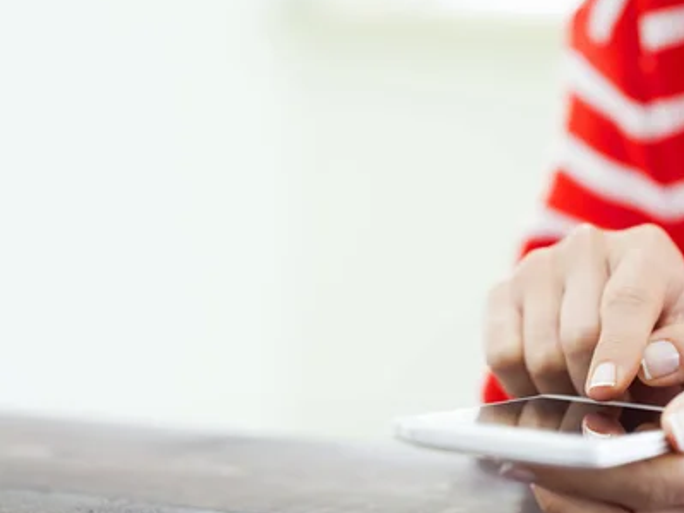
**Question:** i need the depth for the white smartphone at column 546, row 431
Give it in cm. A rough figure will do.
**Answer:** approx. 85 centimetres

